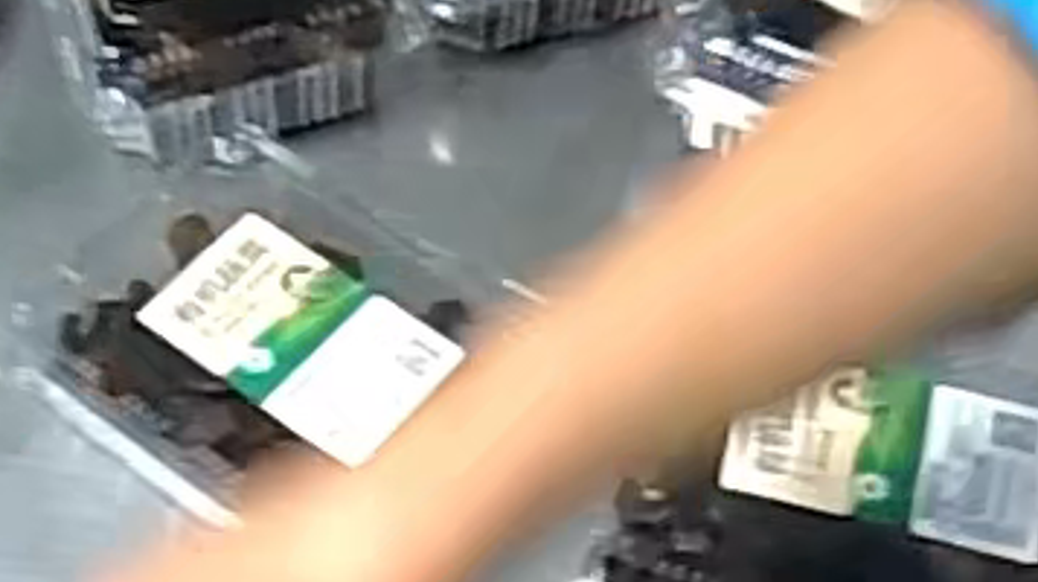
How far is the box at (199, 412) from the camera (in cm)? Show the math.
Endpoints: (9, 344), (512, 286)
Actual size: about 17.1 cm
Size in the image = sqrt((512 - 9)^2 + (344 - 286)^2) = 506 px
Focal length: about 1670 px
Depth = focal length * actual size / size in the image = 1670 * 17.1 / 506 = 56.4 cm
